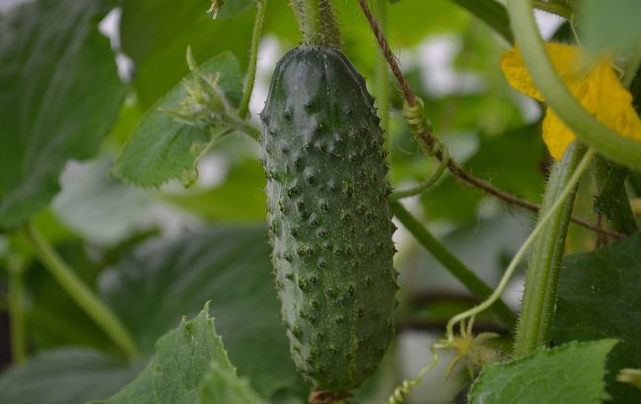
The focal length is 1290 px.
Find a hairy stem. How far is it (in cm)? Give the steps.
Location: (547, 257)
Edge pixels: (526, 354), (571, 147)
Apparent size = sqrt((571 - 526)**2 + (354 - 147)**2) = 212 px
True size ~ 6.7 cm
Distance from the camera = focal length * true size / apparent size = 1290 * 6.7 / 212 = 40.8 cm
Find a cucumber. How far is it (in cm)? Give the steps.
Location: (328, 218)
Edge pixels: (314, 49), (346, 389)
Apparent size = sqrt((346 - 314)**2 + (389 - 49)**2) = 342 px
True size ~ 10.8 cm
Distance from the camera = focal length * true size / apparent size = 1290 * 10.8 / 342 = 40.7 cm
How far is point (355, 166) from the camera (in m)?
0.403
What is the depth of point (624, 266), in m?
0.457
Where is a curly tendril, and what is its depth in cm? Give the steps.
Location: (431, 151)
Edge pixels: (420, 99), (424, 191)
Apparent size = sqrt((424 - 420)**2 + (191 - 99)**2) = 92 px
True size ~ 3.1 cm
Distance from the camera = focal length * true size / apparent size = 1290 * 3.1 / 92 = 43.5 cm
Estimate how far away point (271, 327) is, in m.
0.615
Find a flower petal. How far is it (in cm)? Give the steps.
Location: (559, 62)
Edge pixels: (503, 73), (582, 65)
Apparent size = sqrt((582 - 503)**2 + (73 - 65)**2) = 79 px
True size ~ 2.3 cm
Distance from the camera = focal length * true size / apparent size = 1290 * 2.3 / 79 = 37.6 cm
